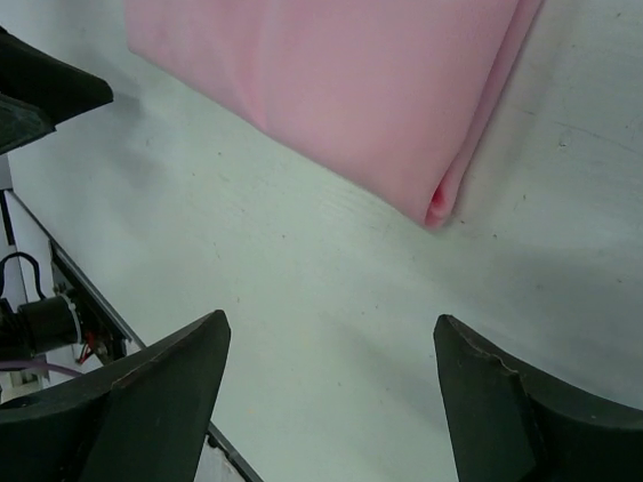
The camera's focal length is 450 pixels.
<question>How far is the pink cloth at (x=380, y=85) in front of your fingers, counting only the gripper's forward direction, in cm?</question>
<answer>7.5 cm</answer>
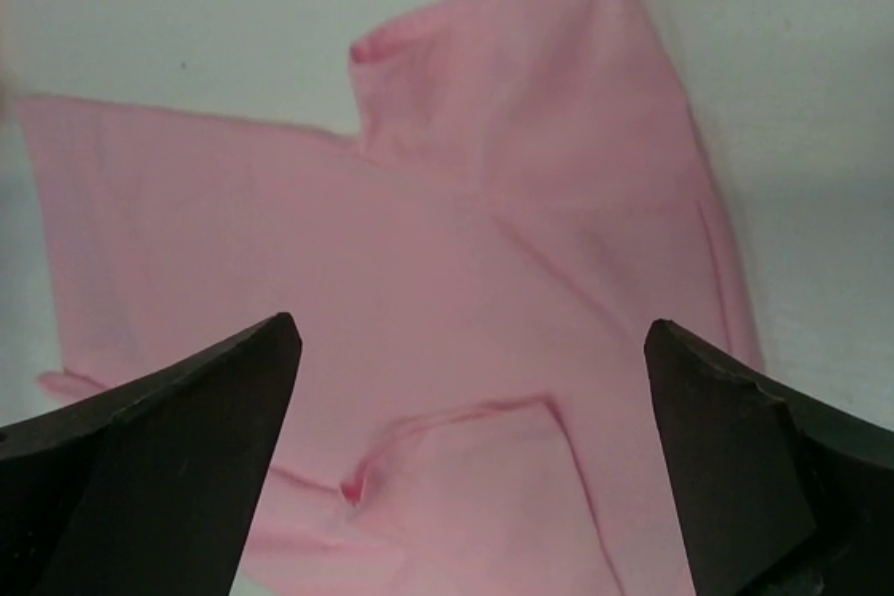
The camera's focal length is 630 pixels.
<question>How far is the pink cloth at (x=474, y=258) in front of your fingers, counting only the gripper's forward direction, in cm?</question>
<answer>11.7 cm</answer>
